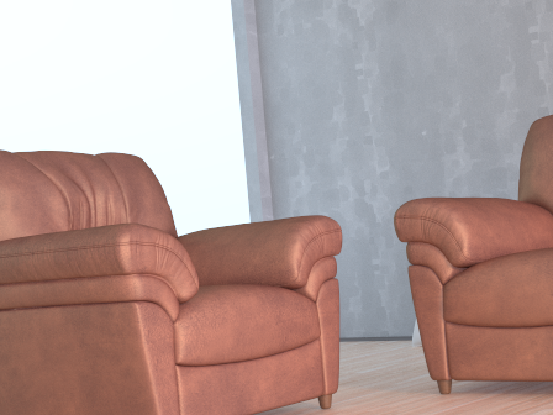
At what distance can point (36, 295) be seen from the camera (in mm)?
3128

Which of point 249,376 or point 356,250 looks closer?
point 249,376

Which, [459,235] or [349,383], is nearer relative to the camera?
[459,235]

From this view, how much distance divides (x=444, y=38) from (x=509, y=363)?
101 inches

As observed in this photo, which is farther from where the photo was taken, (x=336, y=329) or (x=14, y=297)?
(x=336, y=329)

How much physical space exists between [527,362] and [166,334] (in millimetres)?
1140

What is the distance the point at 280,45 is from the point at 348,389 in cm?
284

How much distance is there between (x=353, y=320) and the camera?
597 cm

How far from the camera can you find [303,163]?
618 cm

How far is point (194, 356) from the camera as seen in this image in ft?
9.87

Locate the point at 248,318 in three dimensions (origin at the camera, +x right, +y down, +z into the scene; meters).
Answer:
(-0.08, 0.32, 3.17)

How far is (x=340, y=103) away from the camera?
6.00 m

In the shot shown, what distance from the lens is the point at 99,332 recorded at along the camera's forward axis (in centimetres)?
299

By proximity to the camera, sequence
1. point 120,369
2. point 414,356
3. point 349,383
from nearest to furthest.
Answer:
point 120,369 < point 349,383 < point 414,356

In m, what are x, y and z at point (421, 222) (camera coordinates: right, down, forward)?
(0.47, 0.05, 3.56)

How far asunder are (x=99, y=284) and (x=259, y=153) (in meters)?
3.42

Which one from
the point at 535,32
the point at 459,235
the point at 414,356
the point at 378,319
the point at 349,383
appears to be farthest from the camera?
the point at 378,319

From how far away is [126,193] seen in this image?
3759 mm

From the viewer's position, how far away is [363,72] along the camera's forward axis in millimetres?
5891

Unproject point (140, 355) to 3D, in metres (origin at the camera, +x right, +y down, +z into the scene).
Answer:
(-0.36, 0.39, 2.91)

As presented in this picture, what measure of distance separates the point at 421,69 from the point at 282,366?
2726 millimetres

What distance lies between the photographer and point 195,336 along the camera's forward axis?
3.01 m

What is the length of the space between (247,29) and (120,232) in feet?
11.8
